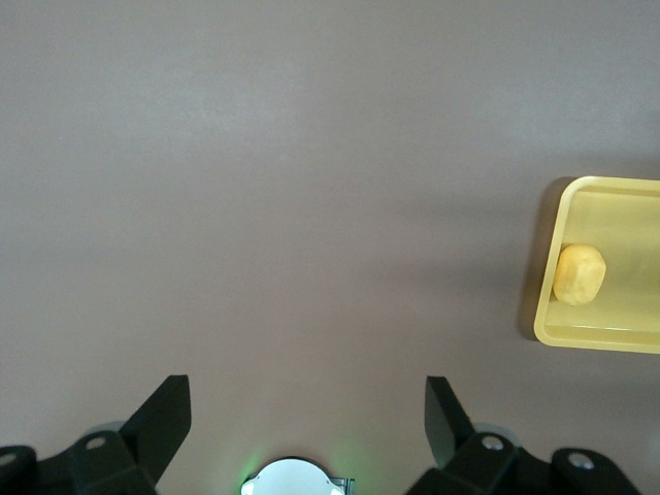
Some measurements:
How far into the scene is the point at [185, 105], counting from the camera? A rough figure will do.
554mm
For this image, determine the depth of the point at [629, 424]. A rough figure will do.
642mm
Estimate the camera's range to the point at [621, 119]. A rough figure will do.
535mm
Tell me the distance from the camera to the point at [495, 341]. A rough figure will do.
620mm
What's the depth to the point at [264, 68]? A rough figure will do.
538mm
